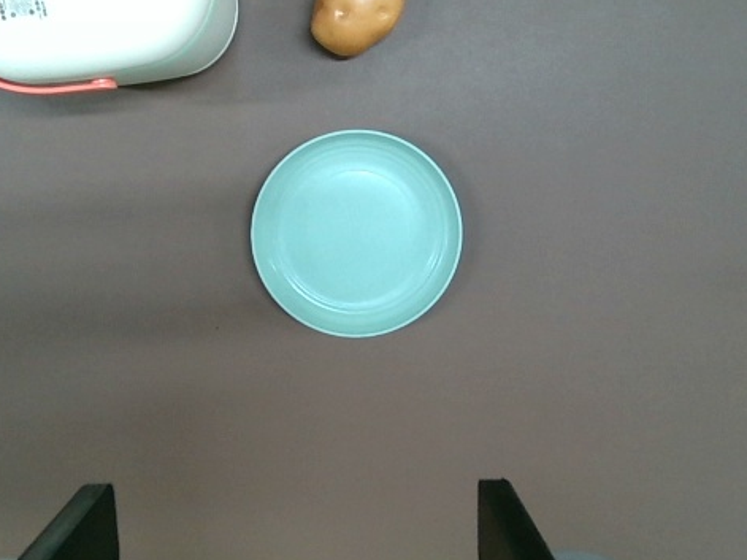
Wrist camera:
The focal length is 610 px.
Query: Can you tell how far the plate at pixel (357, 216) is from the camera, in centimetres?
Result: 58.9
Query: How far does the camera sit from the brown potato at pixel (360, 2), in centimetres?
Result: 50.0
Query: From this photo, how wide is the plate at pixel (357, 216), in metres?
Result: 0.201
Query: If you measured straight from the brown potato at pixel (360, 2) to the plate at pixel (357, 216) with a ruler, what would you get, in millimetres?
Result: 191
